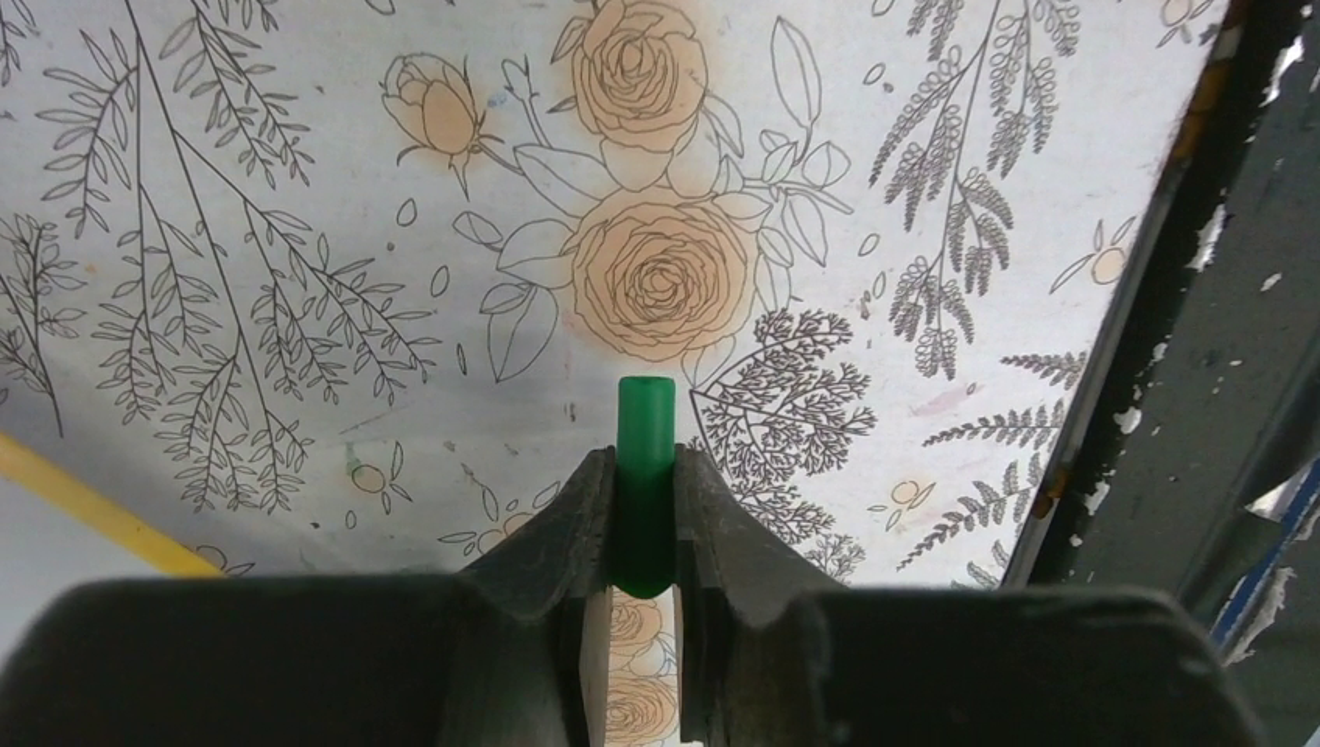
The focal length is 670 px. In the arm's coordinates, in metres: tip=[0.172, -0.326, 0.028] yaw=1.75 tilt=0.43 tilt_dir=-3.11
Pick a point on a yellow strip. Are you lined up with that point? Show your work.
Yellow strip: at (25, 467)
Spot straight below the gripper: (653, 464)
Offset right in the picture ≈ -0.122 m
Offset up in the picture ≈ 0.011 m
Picture right, in the arm's axes = (cos(yaw), sin(yaw)) = (cos(1.75), sin(1.75)) = (-0.178, 0.984)
Picture up, in the arm's axes = (-sin(yaw), cos(yaw)) = (-0.984, -0.178)
Move = offset right × picture right + offset up × picture up = -0.122 × (-0.178, 0.984) + 0.011 × (-0.984, -0.178) = (0.011, -0.122) m
Target = tip + move = (0.172, -0.326) + (0.011, -0.122) = (0.183, -0.448) m
Distance to move = √(0.011² + (-0.122)²) = 0.122 m
Lined up (within 0.02 m)? 0.122 ≥ 0.02, so no
